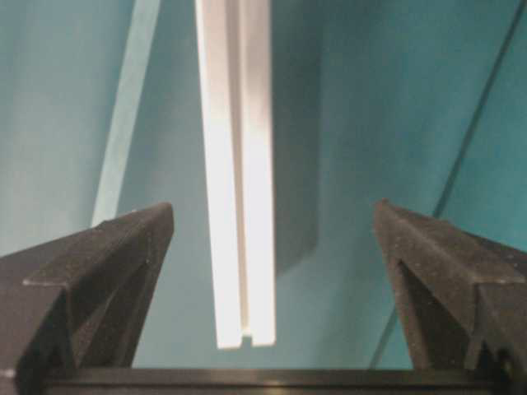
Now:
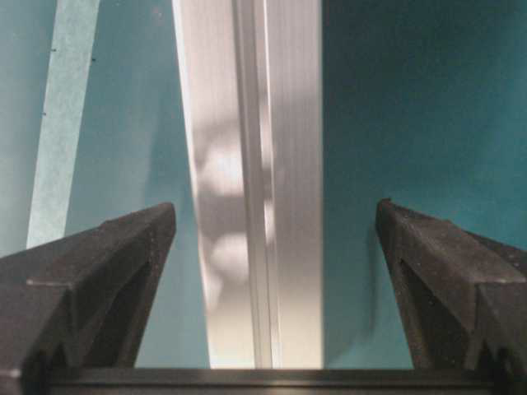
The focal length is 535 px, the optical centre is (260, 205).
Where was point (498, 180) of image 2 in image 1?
[390, 150]
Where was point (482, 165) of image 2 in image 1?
[379, 140]
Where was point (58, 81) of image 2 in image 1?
[125, 83]
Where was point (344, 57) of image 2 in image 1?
[293, 73]
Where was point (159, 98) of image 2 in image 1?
[183, 95]
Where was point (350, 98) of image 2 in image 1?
[297, 97]
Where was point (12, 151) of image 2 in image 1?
[95, 124]
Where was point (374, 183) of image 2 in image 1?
[313, 150]
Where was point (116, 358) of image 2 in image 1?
on the gripper
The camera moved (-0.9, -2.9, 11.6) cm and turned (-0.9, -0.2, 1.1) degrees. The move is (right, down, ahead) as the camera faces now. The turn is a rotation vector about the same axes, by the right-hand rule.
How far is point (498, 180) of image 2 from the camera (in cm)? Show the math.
Match in image 1: (390, 150)
Lens distortion: small
With the camera's turn undone = (390, 150) rotated by (0.9, 0.2, -1.1) degrees = (391, 139)
Shift in x = 391 - 498 = -107 px
Pixels from centre = 391 - 260 = 131 px
Depth = (focal length × move right - pixels from centre × move ahead) / shift = (535 × (-0.9) - 131 × 11.6) / (-107) = (-481.5 - 1519.6) / (-107) = -2001.1 / (-107) = 18.7 cm
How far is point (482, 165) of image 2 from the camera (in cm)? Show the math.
Match in image 1: (379, 140)
Lens distortion: small
With the camera's turn undone = (379, 140) rotated by (0.9, 0.2, -1.1) degrees = (380, 129)
Shift in x = 380 - 482 = -102 px
Pixels from centre = 380 - 260 = 120 px
Depth = (focal length × move right - pixels from centre × move ahead) / shift = (535 × (-0.9) - 120 × 11.6) / (-102) = (-481.5 - 1392) / (-102) = -1873.5 / (-102) = 18.4 cm
